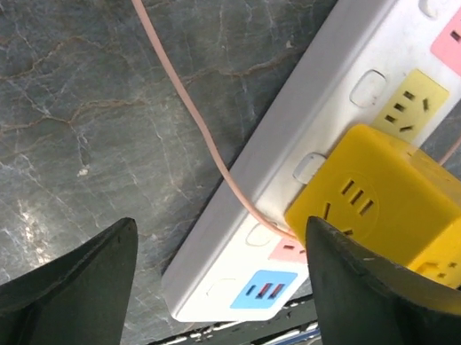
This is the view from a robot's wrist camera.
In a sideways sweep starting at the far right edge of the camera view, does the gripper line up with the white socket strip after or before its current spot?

before

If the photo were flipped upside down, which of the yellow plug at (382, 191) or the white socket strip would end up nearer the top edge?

the yellow plug

